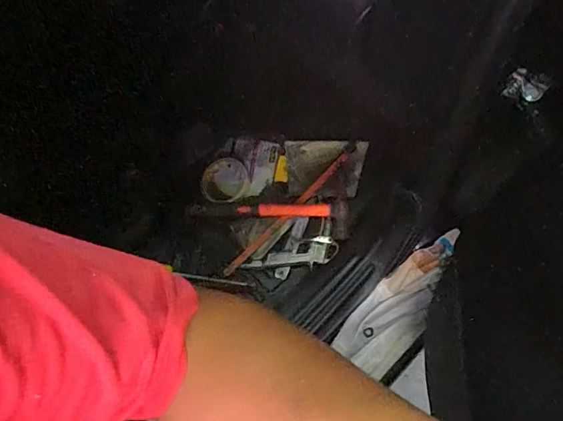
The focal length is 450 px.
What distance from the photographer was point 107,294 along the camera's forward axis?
9.44 inches

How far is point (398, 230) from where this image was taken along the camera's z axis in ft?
2.088

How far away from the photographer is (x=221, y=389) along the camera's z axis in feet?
0.852

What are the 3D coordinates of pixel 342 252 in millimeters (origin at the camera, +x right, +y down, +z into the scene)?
(99, 68, 728)

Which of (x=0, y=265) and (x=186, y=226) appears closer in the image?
(x=0, y=265)

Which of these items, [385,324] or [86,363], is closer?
[86,363]

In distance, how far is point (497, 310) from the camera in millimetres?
640

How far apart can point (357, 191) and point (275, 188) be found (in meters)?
0.147

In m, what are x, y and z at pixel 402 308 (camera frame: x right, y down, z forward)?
(0.178, 0.144, 0.656)

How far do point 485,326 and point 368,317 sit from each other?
0.554ft

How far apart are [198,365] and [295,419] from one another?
67 millimetres

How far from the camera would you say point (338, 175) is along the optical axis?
75.5cm

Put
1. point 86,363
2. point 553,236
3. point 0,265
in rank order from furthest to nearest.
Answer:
point 553,236 > point 86,363 > point 0,265

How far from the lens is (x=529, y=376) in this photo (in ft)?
2.042

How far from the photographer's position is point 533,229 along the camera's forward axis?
0.582 metres

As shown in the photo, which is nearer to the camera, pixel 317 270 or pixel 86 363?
pixel 86 363

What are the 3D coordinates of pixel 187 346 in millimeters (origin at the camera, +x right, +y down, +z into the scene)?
(-57, 82, 268)

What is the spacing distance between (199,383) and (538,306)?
521mm

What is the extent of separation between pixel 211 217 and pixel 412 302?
0.362 meters

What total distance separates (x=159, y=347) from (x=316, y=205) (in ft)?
1.722

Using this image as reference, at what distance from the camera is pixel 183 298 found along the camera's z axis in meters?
0.285

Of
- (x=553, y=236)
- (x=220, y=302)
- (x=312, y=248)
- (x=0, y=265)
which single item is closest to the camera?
(x=0, y=265)

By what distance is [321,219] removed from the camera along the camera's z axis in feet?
2.470
